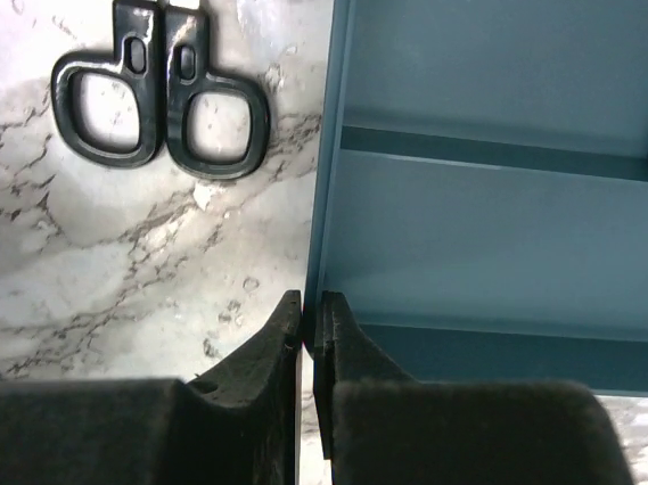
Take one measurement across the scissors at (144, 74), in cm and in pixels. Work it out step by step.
Actual size ~ 4.9 cm
Opposite edges: (52, 74), (229, 74)
Apparent size = 229 - 52 = 177 px
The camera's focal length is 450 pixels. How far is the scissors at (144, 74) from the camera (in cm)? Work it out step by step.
Distance = focal length * actual size / apparent size = 450 * 4.9 / 177 = 12.5 cm
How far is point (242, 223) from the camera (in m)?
0.153
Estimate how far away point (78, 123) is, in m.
0.132
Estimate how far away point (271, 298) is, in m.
0.168
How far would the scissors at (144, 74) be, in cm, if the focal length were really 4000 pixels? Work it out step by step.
Distance = focal length * actual size / apparent size = 4000 * 4.9 / 177 = 110.7 cm
